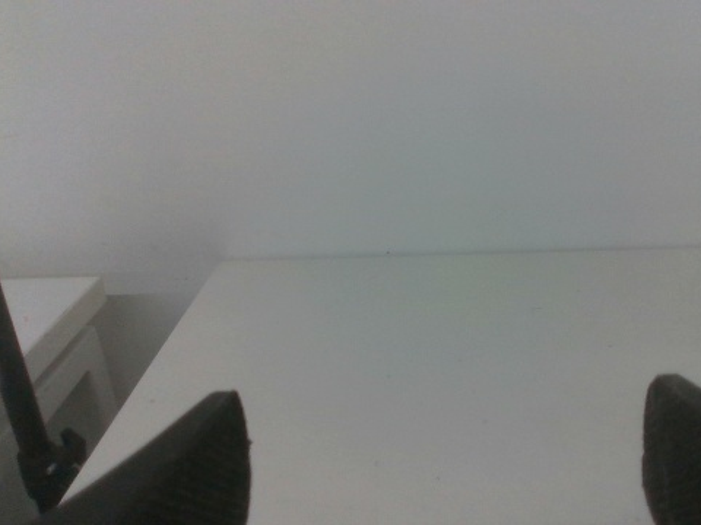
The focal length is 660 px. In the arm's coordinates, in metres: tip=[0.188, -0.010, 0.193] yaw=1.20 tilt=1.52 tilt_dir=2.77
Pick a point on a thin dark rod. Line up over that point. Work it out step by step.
Thin dark rod: at (0, 343)
Going straight down, the gripper lands: below the image
Offset right in the image ~ -0.286 m
Offset up in the image ~ 0.281 m
Image right, in the arm's axes = (cos(yaw), sin(yaw)) = (cos(1.20), sin(1.20)) = (0.362, 0.932)
Image up, in the arm's axes = (-sin(yaw), cos(yaw)) = (-0.932, 0.362)
Move = offset right * image right + offset up * image up = -0.286 * (0.362, 0.932) + 0.281 * (-0.932, 0.362) = (-0.365, -0.165) m
New position = tip + move = (0.188, -0.010) + (-0.365, -0.165) = (-0.177, -0.175) m
Length of the move = sqrt((-0.365)**2 + (-0.165)**2) = 0.401 m
Lined up already (within 0.02 m)? 0.401 >= 0.02, so no
